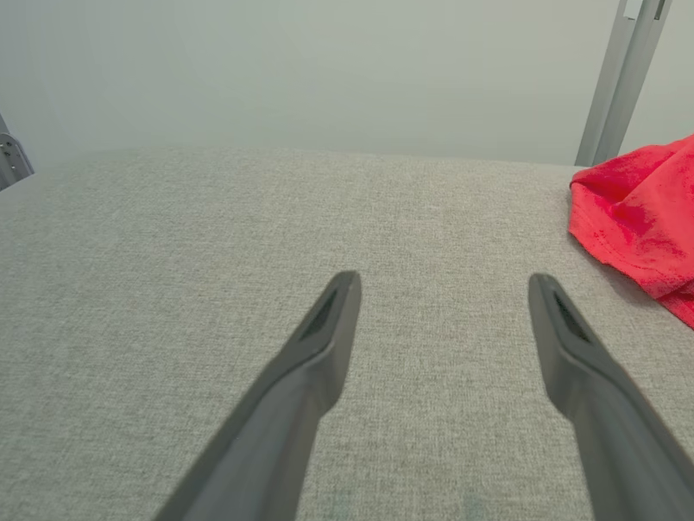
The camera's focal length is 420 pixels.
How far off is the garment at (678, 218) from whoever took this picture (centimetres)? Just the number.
22.7

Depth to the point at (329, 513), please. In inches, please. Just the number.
6.0

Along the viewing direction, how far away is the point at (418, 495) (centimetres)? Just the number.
15.3

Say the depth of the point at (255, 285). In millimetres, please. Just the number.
248

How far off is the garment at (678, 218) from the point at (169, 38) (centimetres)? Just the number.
70.4

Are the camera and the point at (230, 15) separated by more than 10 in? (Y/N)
Y

